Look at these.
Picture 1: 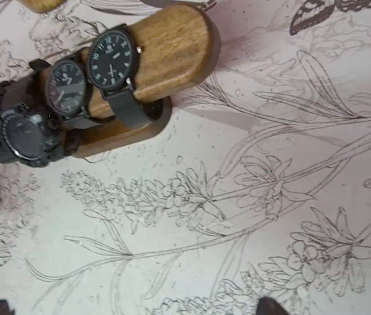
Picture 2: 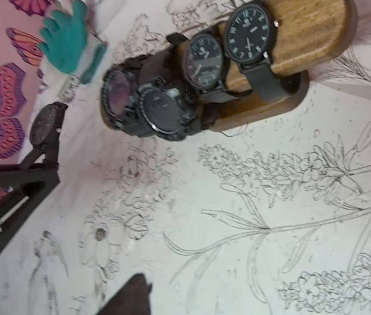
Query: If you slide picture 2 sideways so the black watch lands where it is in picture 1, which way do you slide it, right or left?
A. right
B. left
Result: B. left
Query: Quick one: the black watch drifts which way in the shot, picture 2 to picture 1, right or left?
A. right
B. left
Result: B. left
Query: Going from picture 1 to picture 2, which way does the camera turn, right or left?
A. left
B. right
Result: A. left
